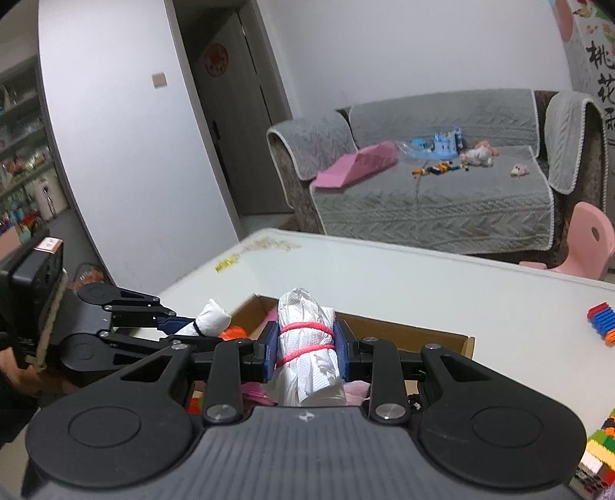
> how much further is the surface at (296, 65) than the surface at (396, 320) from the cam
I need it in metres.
Approximately 1.39 m.
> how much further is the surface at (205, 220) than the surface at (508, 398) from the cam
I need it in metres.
Approximately 1.62 m.
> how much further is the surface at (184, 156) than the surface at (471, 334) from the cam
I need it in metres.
Approximately 1.17 m.
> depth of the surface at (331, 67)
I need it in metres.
Approximately 1.63 m.
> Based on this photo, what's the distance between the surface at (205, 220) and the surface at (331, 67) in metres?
Approximately 1.33 m.
